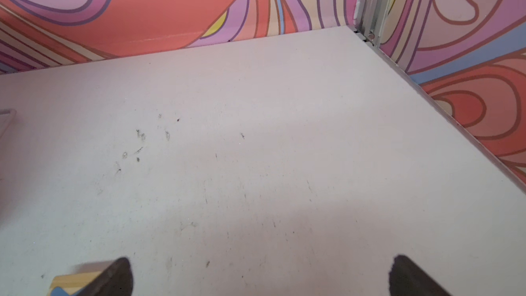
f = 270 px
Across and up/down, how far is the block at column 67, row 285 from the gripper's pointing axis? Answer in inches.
4.8 inches left; 2.6 inches down

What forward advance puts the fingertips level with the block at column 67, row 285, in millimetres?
38 millimetres

